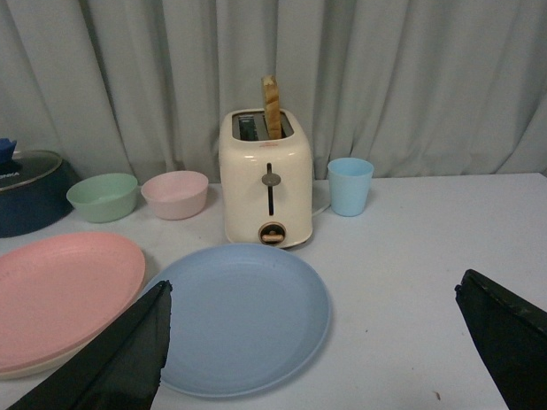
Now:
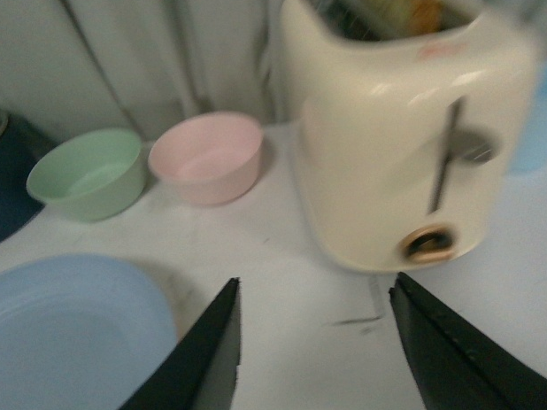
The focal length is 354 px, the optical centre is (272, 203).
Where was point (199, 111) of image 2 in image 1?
[175, 169]
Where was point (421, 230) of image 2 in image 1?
[267, 224]
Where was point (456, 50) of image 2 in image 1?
[268, 146]
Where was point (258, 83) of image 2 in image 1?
[212, 157]
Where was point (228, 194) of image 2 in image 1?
[184, 213]
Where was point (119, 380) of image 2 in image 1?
[110, 286]
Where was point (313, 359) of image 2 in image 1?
[210, 281]
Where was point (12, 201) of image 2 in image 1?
[54, 205]
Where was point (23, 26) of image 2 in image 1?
[87, 112]
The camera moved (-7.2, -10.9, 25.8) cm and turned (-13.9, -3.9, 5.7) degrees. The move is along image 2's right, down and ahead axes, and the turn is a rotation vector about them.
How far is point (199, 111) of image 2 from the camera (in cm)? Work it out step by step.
In image 1: (175, 169)
Lens distortion: small
Corrected for the turn = (175, 169) rotated by (13.9, 3.9, -5.7) degrees = (189, 89)
Shift in y = 89 - 111 = -22 px
Pixels from centre = 89 - 203 = -114 px
Depth = (focal length * move down - pixels from centre * move ahead) / shift = (354 * (-10.9) - (-114) * 25.8) / (-22) = (-3858.6 - (-2941.2)) / (-22) = -917.4 / (-22) = 41.7 cm
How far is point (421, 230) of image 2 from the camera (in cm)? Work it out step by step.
In image 1: (267, 224)
Lens distortion: small
Corrected for the turn = (267, 224) rotated by (13.9, 3.9, -5.7) degrees = (289, 137)
Shift in x = 289 - 421 = -132 px
Pixels from centre = 289 - 272 = 17 px
Depth = (focal length * move right - pixels from centre * move ahead) / shift = (354 * (-7.2) - 17 * 25.8) / (-132) = (-2548.8 - 438.6) / (-132) = -2987.4 / (-132) = 22.6 cm
